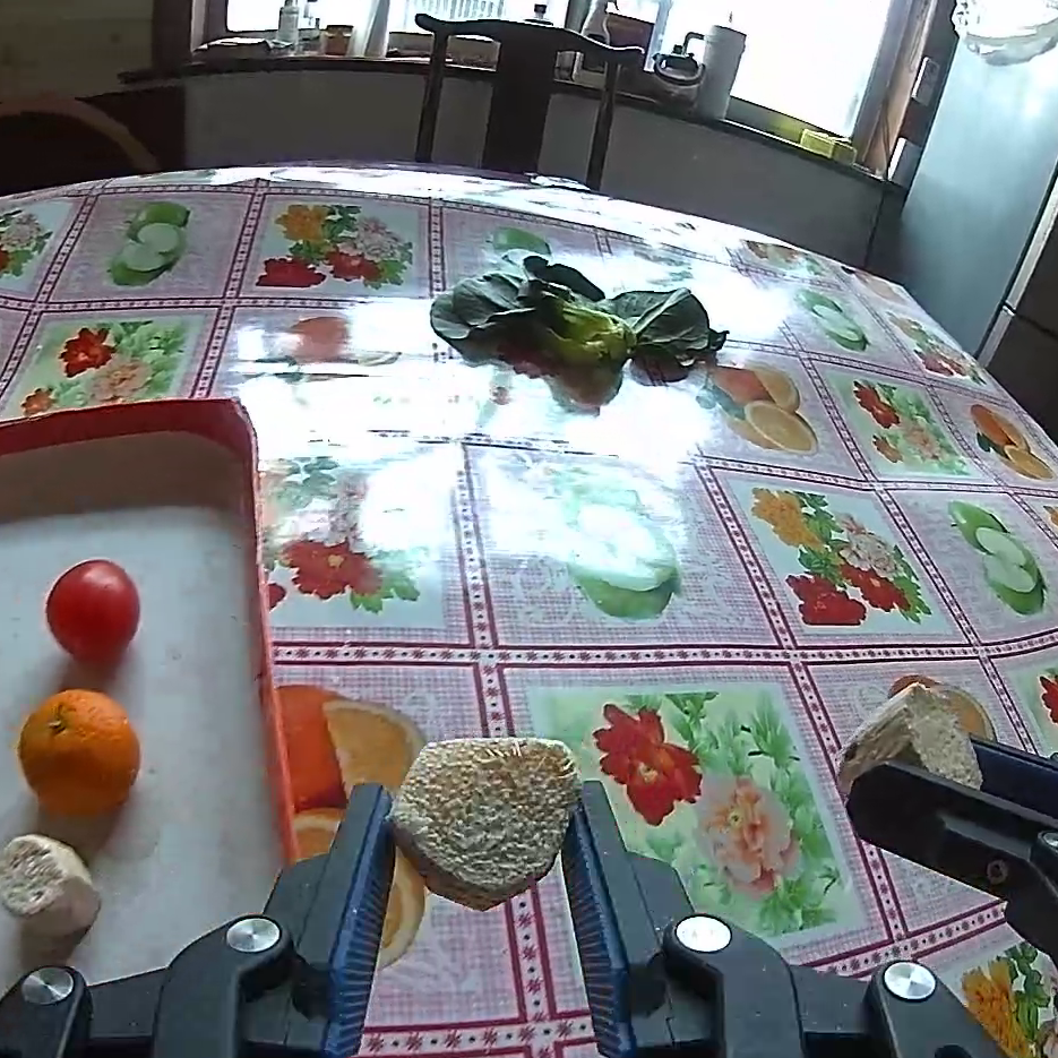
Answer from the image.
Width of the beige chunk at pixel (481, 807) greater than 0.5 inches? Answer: Yes
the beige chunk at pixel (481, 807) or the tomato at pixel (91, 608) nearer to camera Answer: beige chunk
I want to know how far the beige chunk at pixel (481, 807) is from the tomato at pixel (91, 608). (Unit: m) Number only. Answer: 0.148
